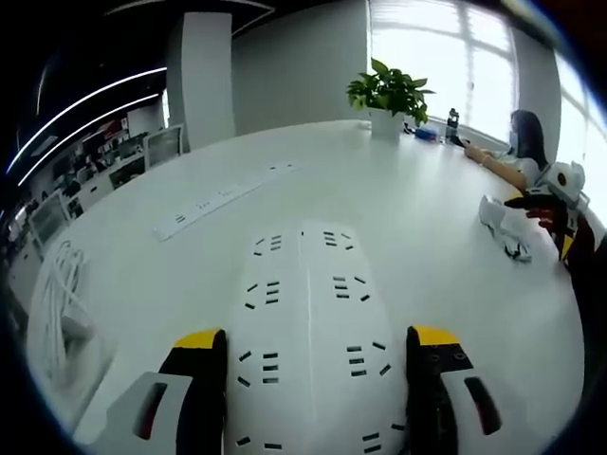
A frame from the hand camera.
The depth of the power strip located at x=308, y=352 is 79 millimetres.
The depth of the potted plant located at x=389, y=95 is 596 millimetres.
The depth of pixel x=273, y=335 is 88 millimetres.
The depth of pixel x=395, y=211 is 238 millimetres.
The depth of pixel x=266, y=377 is 71 millimetres.
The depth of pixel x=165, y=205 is 275 millimetres.
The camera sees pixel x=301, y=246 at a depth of 134 millimetres.
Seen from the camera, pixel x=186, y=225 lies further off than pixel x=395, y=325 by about 102 millimetres.
